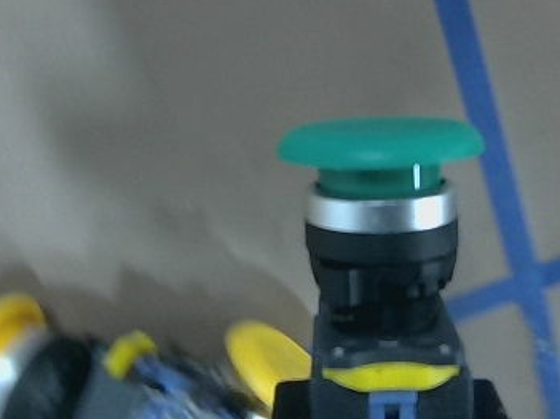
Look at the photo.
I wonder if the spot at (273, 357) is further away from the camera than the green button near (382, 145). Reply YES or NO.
YES.
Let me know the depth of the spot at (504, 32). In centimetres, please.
Roughly 21.8 cm.
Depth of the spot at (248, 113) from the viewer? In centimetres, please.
Roughly 21.7 cm.
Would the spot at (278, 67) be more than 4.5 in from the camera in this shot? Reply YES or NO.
YES.
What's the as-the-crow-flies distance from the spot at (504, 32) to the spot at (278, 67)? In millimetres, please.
Roughly 70 mm.
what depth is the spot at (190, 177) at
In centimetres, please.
Roughly 22.1 cm.
